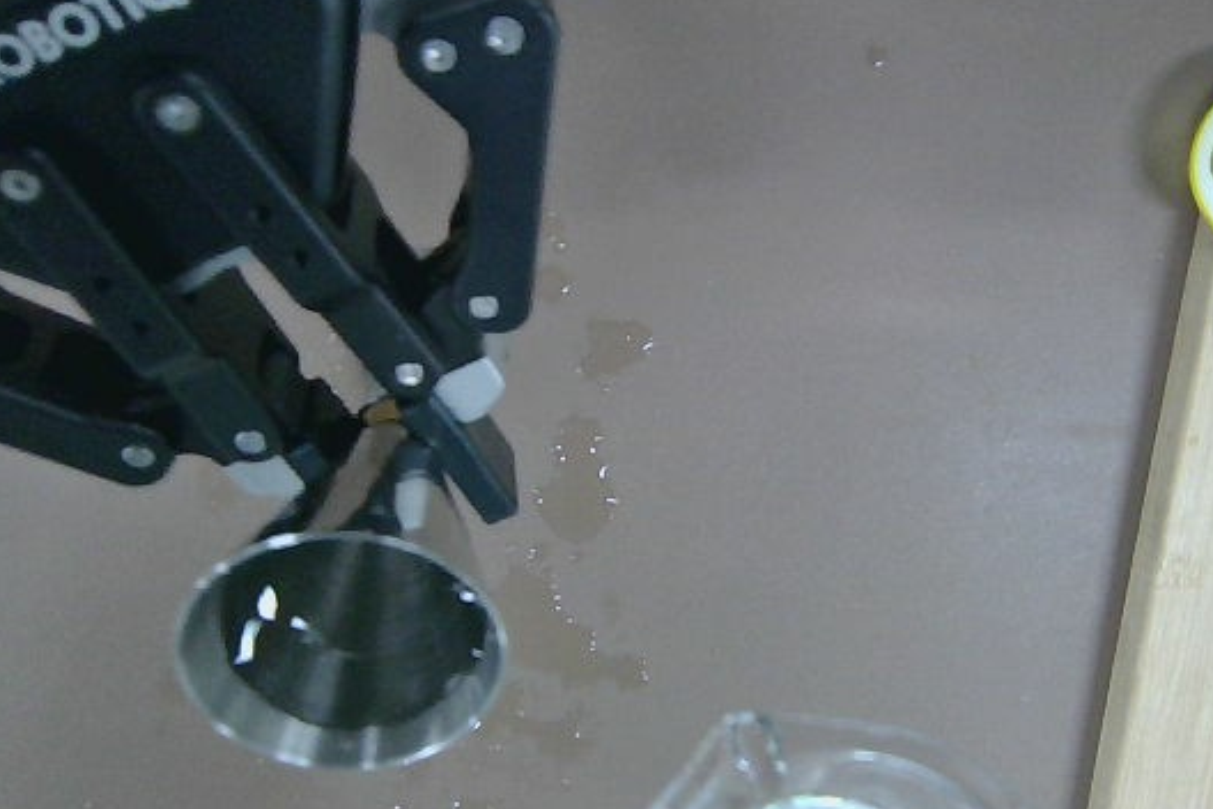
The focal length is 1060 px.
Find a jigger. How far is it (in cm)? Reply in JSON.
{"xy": [341, 644], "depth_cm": 17.3}
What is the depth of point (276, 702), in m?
0.168
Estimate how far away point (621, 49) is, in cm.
33.9
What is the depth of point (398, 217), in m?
0.341
